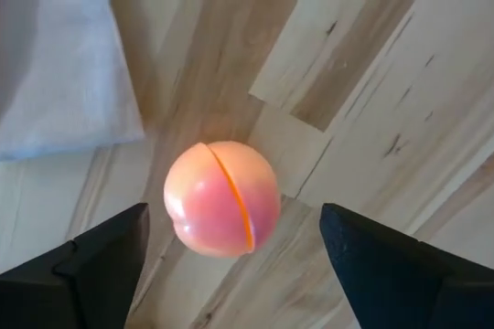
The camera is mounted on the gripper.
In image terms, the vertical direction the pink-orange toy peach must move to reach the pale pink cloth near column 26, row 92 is up.
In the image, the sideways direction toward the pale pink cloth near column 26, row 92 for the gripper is left.
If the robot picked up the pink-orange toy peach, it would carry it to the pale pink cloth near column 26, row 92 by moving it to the left in the frame.
